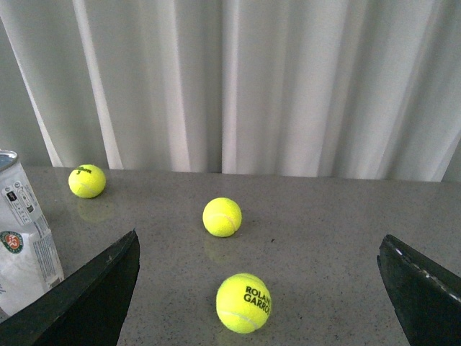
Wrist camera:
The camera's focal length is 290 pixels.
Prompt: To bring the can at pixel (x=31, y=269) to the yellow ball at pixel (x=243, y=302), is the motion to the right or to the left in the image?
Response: Right

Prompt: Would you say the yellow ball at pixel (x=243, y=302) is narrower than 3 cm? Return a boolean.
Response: False

